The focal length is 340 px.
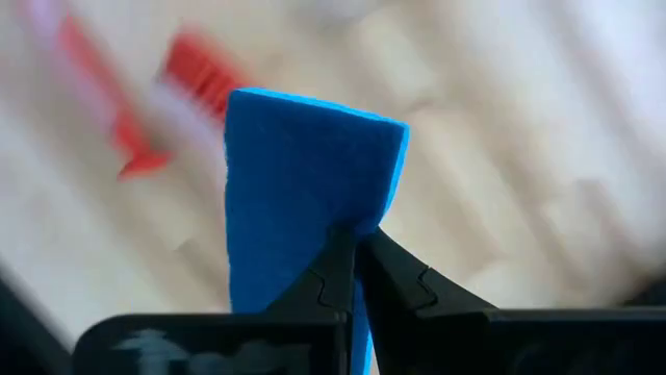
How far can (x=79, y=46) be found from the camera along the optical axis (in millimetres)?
202

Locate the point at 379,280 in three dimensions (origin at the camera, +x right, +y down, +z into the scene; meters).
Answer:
(0.012, 0.023, 0.085)

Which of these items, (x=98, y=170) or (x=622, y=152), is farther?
(x=622, y=152)

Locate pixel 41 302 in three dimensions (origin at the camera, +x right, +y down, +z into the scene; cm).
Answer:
(-19.2, 7.6, 22.2)

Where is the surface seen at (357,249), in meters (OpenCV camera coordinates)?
(0.007, 0.017, 0.092)

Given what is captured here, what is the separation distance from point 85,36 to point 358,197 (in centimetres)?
20.5

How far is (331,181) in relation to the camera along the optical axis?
110 millimetres

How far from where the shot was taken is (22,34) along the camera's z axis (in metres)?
0.20

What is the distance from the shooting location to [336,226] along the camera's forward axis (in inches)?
4.36

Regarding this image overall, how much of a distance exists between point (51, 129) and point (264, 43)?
143 mm

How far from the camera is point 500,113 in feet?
0.74

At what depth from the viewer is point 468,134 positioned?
0.23 metres

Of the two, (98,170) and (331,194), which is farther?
(98,170)

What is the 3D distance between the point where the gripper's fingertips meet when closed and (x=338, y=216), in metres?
0.01

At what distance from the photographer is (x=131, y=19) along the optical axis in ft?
0.67

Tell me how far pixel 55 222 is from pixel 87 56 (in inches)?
4.20

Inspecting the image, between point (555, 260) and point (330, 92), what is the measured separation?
0.20 m

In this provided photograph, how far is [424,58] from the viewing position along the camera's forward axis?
0.22m

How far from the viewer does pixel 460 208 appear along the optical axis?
0.767 ft

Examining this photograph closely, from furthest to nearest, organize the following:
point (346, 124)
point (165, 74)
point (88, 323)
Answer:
point (88, 323), point (165, 74), point (346, 124)

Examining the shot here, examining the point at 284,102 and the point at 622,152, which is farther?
the point at 622,152

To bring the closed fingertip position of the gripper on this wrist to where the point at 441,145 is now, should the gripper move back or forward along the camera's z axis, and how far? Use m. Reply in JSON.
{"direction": "forward", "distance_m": 0.117}

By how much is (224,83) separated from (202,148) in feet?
0.14

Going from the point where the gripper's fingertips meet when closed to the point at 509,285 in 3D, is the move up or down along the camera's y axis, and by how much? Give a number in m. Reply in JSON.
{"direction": "down", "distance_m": 0.053}

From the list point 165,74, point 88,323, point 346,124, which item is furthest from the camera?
point 88,323

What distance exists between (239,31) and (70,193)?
0.15 metres

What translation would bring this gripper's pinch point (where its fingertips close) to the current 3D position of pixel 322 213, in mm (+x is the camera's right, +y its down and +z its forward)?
(-14, -10, 3)
